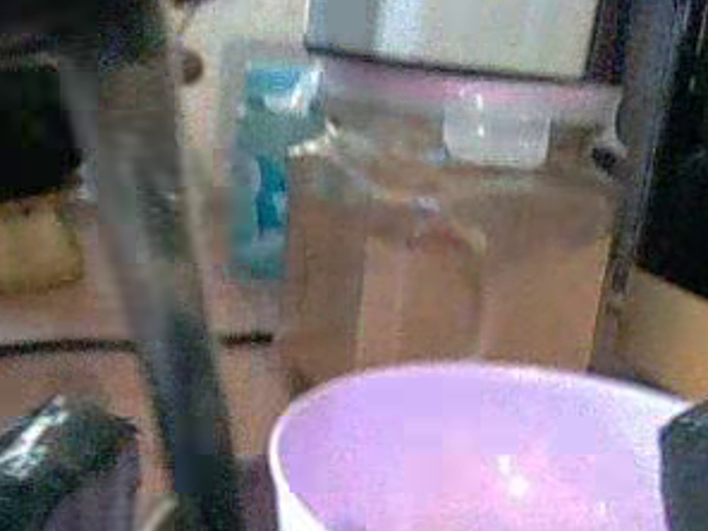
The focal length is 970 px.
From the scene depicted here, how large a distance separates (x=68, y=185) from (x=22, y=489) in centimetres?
50.4

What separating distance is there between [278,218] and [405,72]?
250 millimetres

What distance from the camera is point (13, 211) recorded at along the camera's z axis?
1.698 ft

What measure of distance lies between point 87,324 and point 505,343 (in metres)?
0.23

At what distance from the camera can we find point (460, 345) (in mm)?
357

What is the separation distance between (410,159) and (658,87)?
5.47 inches

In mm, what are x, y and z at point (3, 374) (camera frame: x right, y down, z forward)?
(-154, 48, 414)

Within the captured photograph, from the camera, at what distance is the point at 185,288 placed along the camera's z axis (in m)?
0.07

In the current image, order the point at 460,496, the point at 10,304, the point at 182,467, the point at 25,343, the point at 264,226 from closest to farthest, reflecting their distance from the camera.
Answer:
1. the point at 182,467
2. the point at 460,496
3. the point at 25,343
4. the point at 10,304
5. the point at 264,226

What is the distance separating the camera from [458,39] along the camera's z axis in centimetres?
34.8

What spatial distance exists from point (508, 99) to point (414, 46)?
0.124 feet

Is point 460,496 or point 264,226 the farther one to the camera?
point 264,226

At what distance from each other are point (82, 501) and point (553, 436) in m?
0.20

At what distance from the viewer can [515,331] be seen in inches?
14.31

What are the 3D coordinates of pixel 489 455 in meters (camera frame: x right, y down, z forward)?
(0.037, 0.052, 0.259)

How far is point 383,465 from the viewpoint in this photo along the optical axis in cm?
25.7

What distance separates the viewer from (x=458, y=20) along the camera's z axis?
346mm

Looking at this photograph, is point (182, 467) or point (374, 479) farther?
point (374, 479)

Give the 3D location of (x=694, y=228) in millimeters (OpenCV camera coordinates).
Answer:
(140, -14, 398)

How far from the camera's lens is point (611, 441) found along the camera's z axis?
26.4 cm

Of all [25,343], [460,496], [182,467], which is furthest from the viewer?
[25,343]

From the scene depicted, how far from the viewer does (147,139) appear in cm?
6.8
